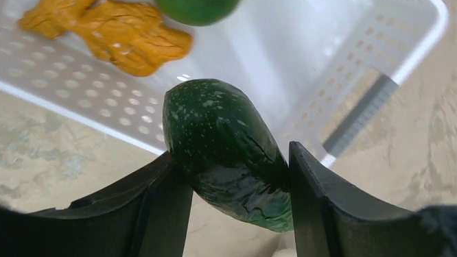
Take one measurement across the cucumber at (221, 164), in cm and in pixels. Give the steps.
Physical span: about 3.5 cm
Endpoints: (190, 184), (271, 134)
Apparent span = sqrt((271 - 190)^2 + (184 - 134)^2) = 95 px
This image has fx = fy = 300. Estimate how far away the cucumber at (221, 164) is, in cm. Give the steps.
Depth = focal length * physical span / apparent span = 300 * 3.5 / 95 = 11.1 cm
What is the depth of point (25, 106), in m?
0.270
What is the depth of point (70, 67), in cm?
23.4
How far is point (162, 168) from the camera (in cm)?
9.9
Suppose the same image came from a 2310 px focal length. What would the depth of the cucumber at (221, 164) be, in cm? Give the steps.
Depth = focal length * physical span / apparent span = 2310 * 3.5 / 95 = 85.1 cm
